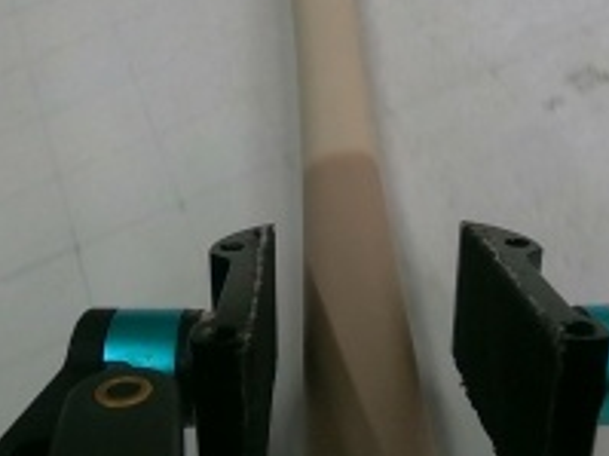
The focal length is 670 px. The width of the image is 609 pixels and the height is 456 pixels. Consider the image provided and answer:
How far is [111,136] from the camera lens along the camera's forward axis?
153 millimetres

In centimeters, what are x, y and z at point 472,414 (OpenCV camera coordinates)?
(2.8, 3.1, 10.8)

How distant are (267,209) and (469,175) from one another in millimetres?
41

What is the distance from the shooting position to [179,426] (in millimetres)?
61

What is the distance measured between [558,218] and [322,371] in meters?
0.061

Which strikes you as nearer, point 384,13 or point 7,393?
point 7,393

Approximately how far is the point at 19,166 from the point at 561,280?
11.9 cm

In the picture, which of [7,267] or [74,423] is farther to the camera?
[7,267]

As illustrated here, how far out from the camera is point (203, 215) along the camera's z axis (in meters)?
0.138

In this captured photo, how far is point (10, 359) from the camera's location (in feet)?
0.421

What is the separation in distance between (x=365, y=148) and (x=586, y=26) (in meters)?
0.063

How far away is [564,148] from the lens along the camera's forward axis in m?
0.133

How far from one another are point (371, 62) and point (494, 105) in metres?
0.029

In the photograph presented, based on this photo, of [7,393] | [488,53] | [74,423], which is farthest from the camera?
[488,53]

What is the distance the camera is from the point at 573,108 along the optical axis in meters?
0.138

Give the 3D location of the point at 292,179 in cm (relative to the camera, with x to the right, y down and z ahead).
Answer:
(-0.3, -1.0, 13.9)

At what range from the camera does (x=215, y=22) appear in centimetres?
16.6

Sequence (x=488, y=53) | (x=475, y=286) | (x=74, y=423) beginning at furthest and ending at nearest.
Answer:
1. (x=488, y=53)
2. (x=475, y=286)
3. (x=74, y=423)

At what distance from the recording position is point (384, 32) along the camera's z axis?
15.6 centimetres

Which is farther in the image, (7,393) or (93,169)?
(93,169)

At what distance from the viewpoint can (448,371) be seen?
4.29 inches

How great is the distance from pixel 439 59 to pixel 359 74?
0.020 m

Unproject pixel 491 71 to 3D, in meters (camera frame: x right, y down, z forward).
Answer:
(0.040, -0.034, 0.145)
